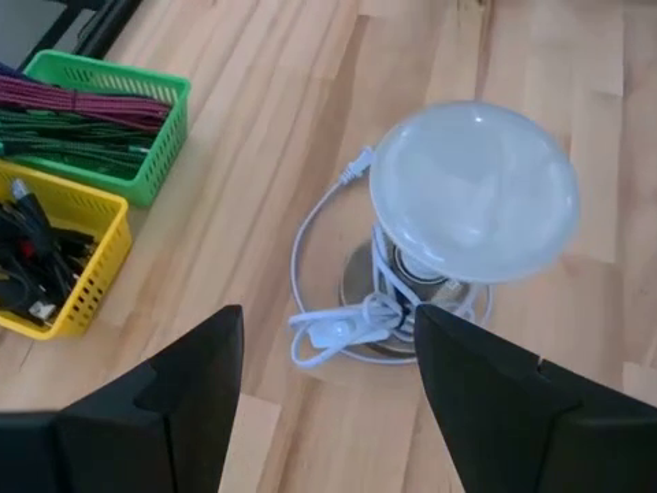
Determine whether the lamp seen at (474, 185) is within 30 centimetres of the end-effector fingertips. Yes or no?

Yes

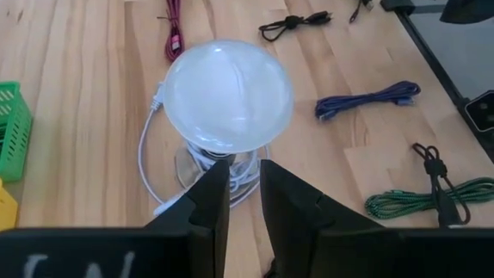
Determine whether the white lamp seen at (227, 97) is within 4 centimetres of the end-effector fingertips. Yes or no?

No

